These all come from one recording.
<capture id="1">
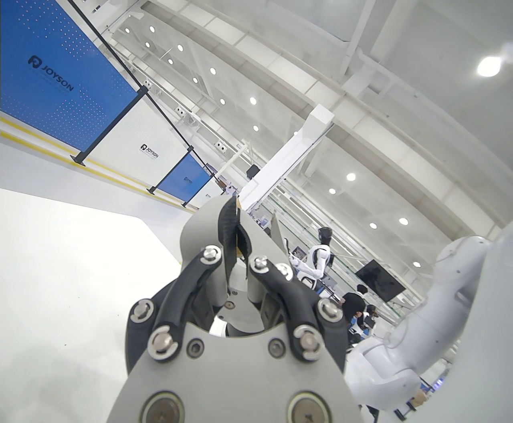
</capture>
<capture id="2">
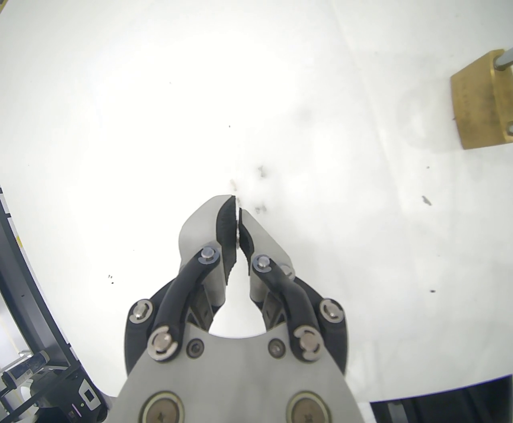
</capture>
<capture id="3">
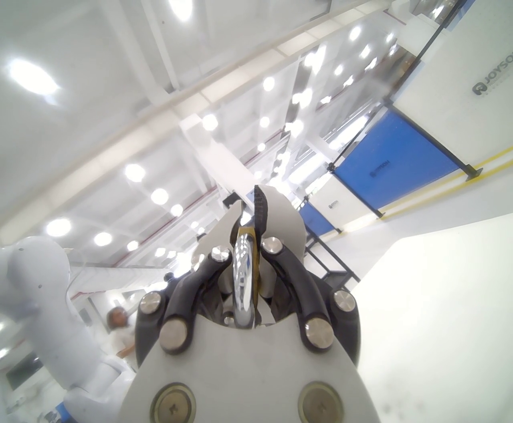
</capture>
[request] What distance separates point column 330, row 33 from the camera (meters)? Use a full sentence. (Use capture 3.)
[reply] By my estimate, point column 330, row 33 is 2.819 m from the camera.
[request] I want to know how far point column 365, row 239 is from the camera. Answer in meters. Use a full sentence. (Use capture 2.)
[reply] Along the camera's viewing axis, point column 365, row 239 is 0.132 m out.
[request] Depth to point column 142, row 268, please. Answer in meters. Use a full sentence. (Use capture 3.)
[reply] Point column 142, row 268 has a depth from the camera of 5.158 m.
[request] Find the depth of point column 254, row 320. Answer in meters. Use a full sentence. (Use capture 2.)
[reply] Point column 254, row 320 sits 0.169 m from the camera.
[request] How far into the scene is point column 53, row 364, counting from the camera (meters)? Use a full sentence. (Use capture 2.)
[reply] The distance between the camera and point column 53, row 364 comes out to 0.717 m.
